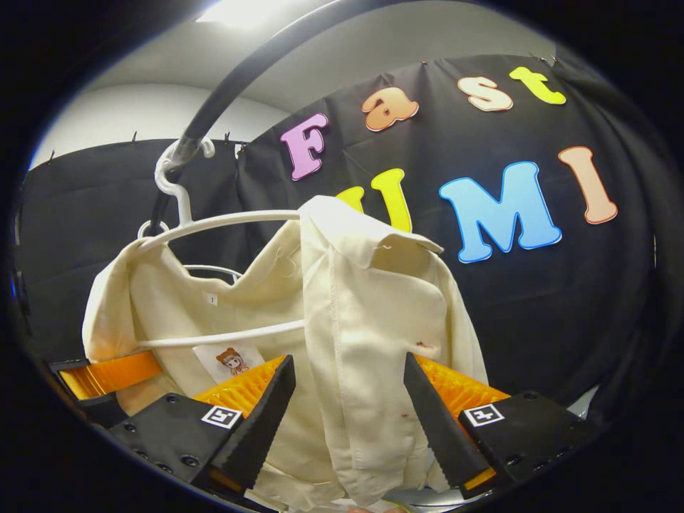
> Which sits in front relative to the camera, the spot at <404, 161> or the spot at <323, 104>?
the spot at <404, 161>
> If I'm looking through this camera, how far away is the spot at <179, 311>?
15.4 cm
> Checking: how far is the spot at <234, 210> from my camera right now?
110.9 cm
